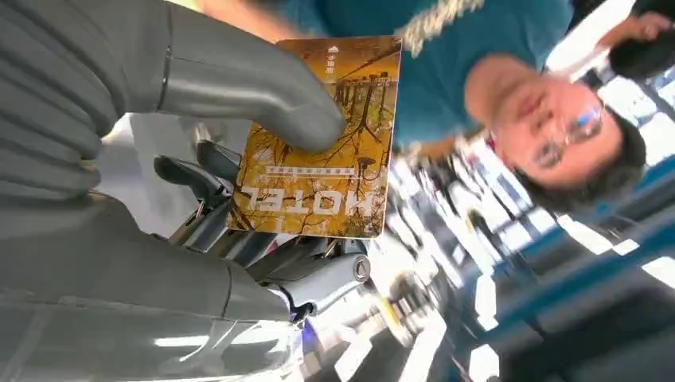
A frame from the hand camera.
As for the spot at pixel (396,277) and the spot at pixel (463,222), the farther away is the spot at pixel (463,222).
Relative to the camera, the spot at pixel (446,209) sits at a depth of 4.08 m.
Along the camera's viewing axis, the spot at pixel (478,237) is 4.09 m out.
